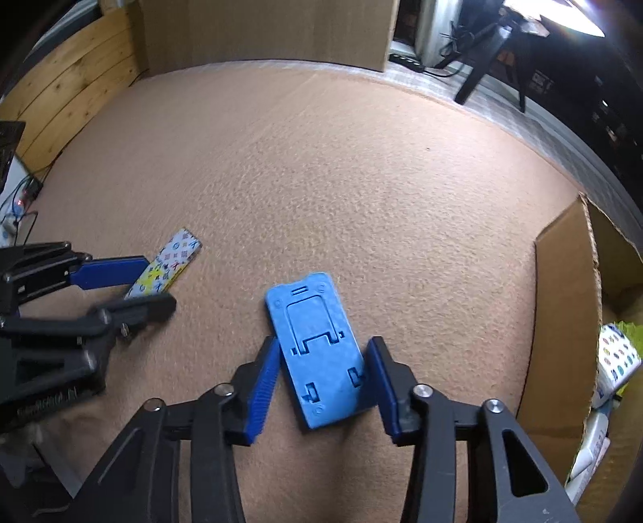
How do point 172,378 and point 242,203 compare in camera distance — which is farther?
point 242,203

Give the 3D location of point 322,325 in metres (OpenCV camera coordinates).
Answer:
(0.000, 0.023, 0.124)

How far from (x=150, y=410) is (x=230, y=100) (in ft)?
1.021

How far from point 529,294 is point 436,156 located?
139mm

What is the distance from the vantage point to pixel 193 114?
22.1 cm

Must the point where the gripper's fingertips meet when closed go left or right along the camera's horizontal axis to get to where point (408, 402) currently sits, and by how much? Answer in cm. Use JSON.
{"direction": "right", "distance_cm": 2.8}

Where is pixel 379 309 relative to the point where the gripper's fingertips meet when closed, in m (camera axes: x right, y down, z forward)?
(0.031, -0.020, 0.008)

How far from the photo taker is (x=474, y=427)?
64 millimetres

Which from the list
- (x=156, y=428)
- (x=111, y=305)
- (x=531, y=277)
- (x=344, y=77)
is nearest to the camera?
(x=156, y=428)

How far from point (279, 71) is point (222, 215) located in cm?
26.4

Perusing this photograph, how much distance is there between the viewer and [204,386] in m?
0.121

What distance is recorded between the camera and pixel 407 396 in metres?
0.077

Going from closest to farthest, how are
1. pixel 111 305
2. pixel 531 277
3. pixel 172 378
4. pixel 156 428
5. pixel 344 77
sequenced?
pixel 156 428 → pixel 111 305 → pixel 172 378 → pixel 531 277 → pixel 344 77

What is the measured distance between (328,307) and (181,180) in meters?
0.168

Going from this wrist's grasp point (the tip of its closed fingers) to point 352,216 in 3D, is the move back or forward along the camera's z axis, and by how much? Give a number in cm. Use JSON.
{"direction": "forward", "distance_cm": 3.0}

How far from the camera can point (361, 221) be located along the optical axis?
15.7cm

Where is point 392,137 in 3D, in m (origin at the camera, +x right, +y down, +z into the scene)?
(0.063, -0.127, 0.190)

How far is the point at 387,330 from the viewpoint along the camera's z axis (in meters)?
0.132

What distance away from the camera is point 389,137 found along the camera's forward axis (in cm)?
19.0

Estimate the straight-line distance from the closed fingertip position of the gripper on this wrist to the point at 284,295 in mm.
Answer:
35

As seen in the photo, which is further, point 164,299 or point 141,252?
point 141,252

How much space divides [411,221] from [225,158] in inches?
6.28

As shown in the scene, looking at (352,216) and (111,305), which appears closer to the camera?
(111,305)

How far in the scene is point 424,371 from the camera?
12.3 cm

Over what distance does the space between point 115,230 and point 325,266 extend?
0.627 ft

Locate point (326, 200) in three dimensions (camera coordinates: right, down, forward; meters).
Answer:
(0.003, -0.054, 0.164)

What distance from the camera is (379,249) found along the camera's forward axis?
0.150 meters
